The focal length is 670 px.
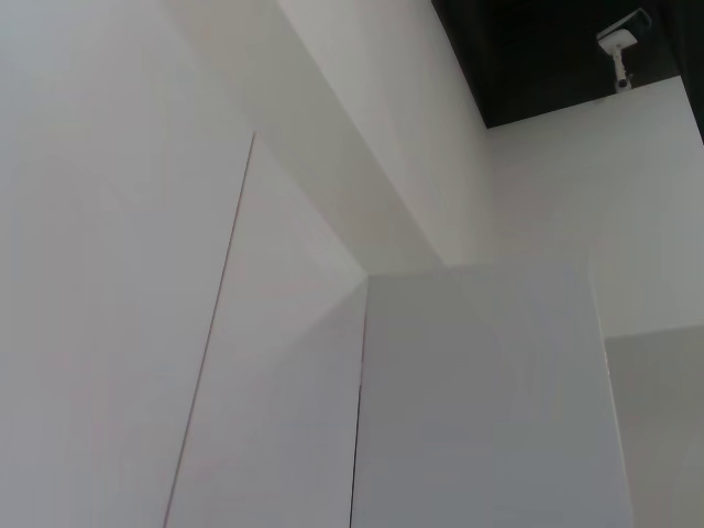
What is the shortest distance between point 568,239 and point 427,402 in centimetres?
143.5

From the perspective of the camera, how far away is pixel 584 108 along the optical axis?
8.430 ft

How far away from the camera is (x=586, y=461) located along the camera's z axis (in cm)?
90.3

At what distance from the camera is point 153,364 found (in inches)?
26.37

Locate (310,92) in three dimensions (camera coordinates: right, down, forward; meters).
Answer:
(-0.060, -0.307, 1.178)

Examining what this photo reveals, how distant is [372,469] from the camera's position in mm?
998

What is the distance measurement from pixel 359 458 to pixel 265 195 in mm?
418

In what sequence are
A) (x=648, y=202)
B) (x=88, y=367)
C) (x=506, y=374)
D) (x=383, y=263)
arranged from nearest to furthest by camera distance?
(x=88, y=367), (x=506, y=374), (x=383, y=263), (x=648, y=202)

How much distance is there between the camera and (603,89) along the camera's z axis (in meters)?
2.555

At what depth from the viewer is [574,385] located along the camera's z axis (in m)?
0.969

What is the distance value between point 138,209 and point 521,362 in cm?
61.3

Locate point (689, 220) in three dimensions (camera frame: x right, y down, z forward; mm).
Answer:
(1080, -148, 2124)

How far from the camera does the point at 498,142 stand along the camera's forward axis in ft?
8.733

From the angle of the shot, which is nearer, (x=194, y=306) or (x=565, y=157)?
(x=194, y=306)

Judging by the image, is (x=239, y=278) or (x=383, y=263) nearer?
(x=239, y=278)

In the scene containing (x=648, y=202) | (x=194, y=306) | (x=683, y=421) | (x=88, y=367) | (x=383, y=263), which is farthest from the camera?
(x=648, y=202)

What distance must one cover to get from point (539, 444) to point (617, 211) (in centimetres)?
152.9

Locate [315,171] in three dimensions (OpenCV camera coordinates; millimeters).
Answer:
(-50, -162, 1123)

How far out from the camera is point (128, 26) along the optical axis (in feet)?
2.426

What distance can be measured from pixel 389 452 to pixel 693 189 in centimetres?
166.0

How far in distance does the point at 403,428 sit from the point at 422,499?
0.111 meters

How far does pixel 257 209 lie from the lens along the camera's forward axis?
0.914m
